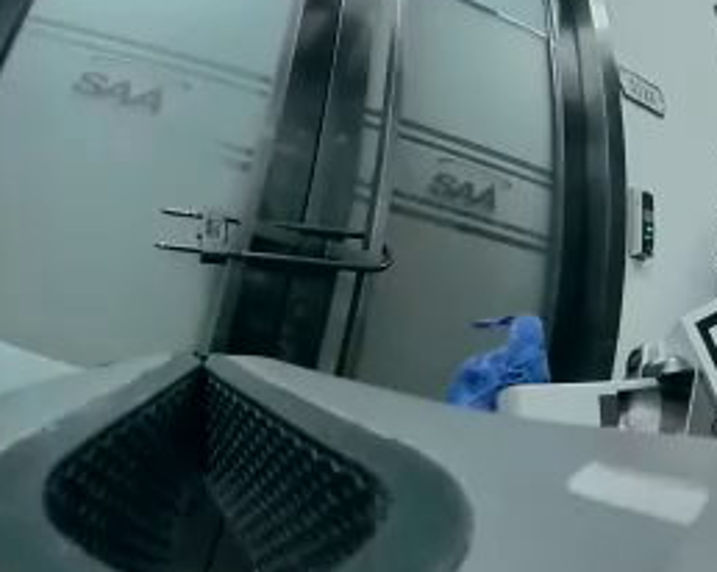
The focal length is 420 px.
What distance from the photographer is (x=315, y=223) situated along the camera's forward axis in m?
0.86

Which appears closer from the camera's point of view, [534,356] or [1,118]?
[534,356]

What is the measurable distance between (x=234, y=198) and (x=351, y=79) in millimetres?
389

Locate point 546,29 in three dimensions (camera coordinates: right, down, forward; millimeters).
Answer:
(636, -730, 1179)

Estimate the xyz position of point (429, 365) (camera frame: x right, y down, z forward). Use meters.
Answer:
(0.157, 0.175, 1.001)

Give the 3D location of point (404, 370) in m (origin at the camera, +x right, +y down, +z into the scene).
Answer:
(0.100, 0.182, 0.973)

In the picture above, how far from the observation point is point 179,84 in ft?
2.36

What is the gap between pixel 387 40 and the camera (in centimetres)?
92.6

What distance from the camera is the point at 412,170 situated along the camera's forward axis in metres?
0.96

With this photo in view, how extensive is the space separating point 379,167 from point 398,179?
4.56 inches

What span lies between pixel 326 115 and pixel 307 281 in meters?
0.36

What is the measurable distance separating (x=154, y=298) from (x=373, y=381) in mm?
485

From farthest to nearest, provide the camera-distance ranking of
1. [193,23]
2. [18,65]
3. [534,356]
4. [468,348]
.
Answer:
[468,348]
[193,23]
[18,65]
[534,356]

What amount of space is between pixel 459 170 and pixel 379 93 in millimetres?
269

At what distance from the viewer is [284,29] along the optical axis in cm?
81.0

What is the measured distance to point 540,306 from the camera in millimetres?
1143

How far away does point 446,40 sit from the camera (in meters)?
1.01

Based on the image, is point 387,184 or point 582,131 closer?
point 387,184

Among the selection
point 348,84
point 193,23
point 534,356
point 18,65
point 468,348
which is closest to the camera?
point 534,356

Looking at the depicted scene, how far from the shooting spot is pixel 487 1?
107.8cm

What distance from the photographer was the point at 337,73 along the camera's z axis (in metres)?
0.87

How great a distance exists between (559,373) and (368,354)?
1.778 feet

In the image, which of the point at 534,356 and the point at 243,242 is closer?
the point at 534,356
